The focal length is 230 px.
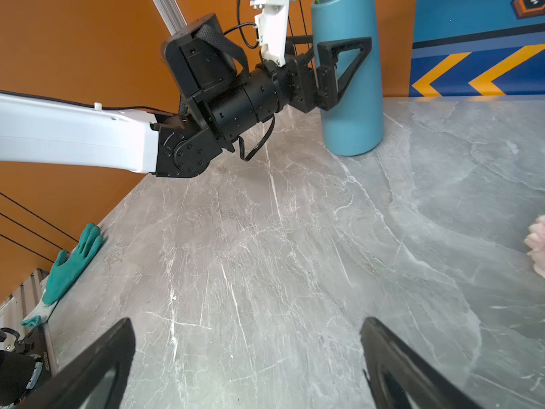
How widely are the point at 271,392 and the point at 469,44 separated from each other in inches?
21.61

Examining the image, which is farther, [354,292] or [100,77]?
[100,77]

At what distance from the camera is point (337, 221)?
35.1 centimetres

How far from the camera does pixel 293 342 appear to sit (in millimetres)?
275

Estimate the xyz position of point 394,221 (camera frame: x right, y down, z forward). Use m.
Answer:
(0.158, 0.021, 0.325)

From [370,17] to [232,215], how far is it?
33.5 centimetres

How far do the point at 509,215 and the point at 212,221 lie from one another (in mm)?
412

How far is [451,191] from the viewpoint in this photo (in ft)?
1.069

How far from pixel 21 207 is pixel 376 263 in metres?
0.776

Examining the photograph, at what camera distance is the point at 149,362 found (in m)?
0.311

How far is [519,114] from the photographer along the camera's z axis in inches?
14.34

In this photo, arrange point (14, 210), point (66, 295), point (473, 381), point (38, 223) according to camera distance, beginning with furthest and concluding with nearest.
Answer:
1. point (38, 223)
2. point (14, 210)
3. point (66, 295)
4. point (473, 381)

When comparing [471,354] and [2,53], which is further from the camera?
[2,53]

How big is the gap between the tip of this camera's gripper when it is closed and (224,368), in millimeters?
235

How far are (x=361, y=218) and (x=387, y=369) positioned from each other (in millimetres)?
273

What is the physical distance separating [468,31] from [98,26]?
2.561ft

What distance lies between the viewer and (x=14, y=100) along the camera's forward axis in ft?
0.577

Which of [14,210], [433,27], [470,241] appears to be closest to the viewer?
[470,241]

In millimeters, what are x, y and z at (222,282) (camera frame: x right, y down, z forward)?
(-79, 112, 351)

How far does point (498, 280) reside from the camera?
256 mm

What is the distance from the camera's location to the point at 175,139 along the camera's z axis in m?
0.247

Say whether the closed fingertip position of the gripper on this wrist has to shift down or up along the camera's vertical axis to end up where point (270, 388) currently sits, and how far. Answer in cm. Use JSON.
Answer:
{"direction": "down", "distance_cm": 13.8}

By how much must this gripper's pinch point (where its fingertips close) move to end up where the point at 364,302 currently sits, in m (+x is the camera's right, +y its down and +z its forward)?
(0.115, 0.056, 0.183)

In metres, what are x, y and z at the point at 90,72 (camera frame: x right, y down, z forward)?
(-0.476, -0.323, 0.539)

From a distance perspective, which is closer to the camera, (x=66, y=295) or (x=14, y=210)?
(x=66, y=295)

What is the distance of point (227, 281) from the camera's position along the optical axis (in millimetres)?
349

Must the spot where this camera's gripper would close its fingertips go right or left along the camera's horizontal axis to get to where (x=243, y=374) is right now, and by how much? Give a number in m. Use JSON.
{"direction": "left", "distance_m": 0.024}
